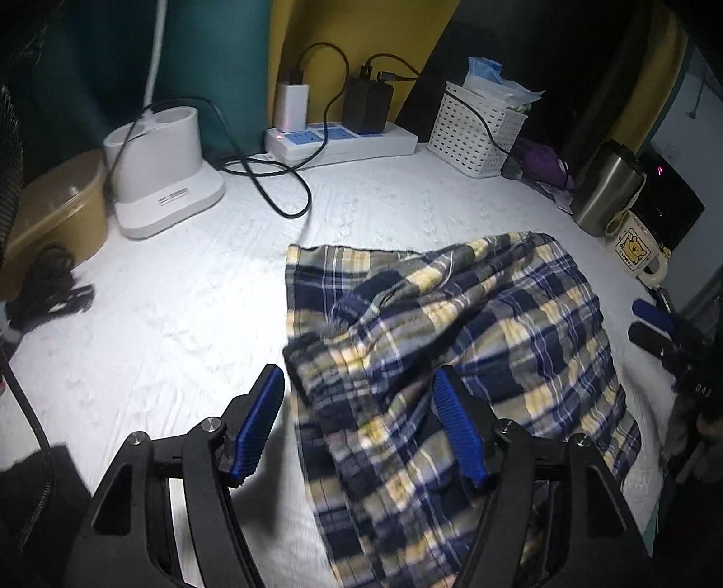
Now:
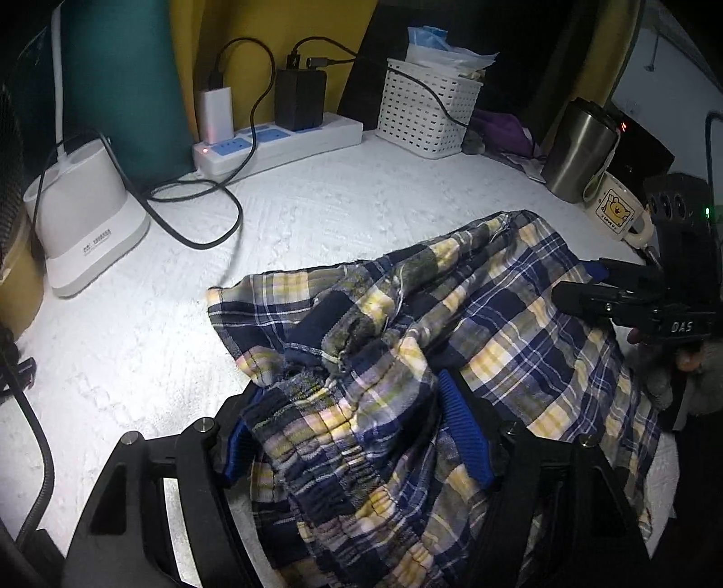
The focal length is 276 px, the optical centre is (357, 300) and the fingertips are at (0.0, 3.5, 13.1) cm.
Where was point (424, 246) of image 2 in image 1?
[461, 245]
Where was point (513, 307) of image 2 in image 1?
[528, 303]
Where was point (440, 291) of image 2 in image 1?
[481, 275]
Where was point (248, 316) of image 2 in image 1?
[316, 277]
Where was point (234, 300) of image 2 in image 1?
[308, 263]
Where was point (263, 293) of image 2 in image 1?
[333, 261]
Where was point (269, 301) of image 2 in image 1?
[337, 268]
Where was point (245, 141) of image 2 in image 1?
[315, 135]
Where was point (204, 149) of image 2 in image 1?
[279, 135]
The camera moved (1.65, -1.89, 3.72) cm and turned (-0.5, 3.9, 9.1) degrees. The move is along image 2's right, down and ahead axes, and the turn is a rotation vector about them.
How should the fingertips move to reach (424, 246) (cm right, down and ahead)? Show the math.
In image 1: (461, 245)
Lens distortion: too large to triangulate
Depth by eye ~ 11.8 cm
Right of the camera ~ 3.0 cm
Down from the camera ~ -2.4 cm
From the fingertips = (right, down, depth) - fingertips = (3.0, -2.4, 11.8) - (0.0, 3.5, 13.1) = (3.0, -5.9, -1.3) cm
Would the fingertips close on that exact spot? no
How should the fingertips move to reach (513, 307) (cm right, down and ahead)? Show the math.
In image 1: (528, 303)
Lens distortion: too large to triangulate
Depth by eye ~ 12.6 cm
Right of the camera ~ 8.0 cm
Down from the camera ~ 0.4 cm
From the fingertips = (right, down, depth) - fingertips = (8.0, 0.4, 12.6) - (0.0, 3.5, 13.1) = (8.0, -3.1, -0.5) cm
Would the fingertips close on that exact spot? no
